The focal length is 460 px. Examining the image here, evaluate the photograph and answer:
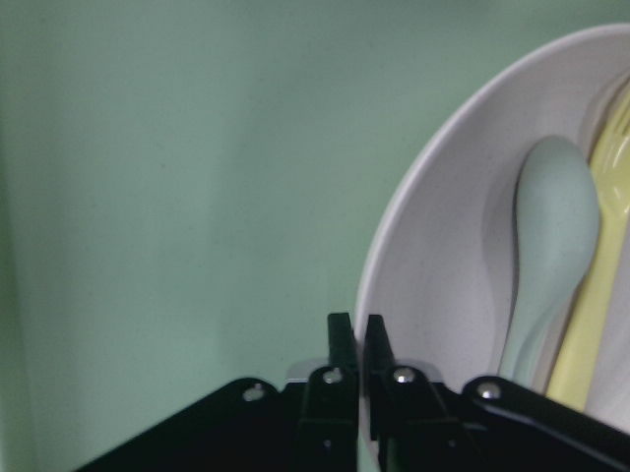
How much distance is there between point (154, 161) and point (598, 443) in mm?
136

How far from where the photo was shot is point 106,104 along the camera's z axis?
5.40 inches

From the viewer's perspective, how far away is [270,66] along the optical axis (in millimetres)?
148

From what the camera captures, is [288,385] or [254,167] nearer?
[288,385]

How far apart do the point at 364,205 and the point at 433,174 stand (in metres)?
0.031

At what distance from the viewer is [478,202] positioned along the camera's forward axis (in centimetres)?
16.0

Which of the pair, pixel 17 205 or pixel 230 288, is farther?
pixel 230 288

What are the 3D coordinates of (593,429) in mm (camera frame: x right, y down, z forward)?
(54, 39, 92)

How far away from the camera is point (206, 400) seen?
0.105 m

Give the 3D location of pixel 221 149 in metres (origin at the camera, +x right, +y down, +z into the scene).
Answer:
(-0.033, -0.027, 0.150)

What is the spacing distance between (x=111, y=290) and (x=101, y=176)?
0.037 metres

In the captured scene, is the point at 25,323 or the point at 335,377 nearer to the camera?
the point at 335,377

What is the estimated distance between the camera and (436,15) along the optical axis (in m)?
0.160

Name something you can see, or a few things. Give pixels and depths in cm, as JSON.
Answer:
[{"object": "plate", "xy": [434, 256], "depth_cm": 16.1}]

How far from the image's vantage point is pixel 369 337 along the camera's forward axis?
143mm

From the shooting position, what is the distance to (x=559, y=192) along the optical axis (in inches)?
6.19

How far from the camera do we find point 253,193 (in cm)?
15.7

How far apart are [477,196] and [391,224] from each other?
0.118 ft
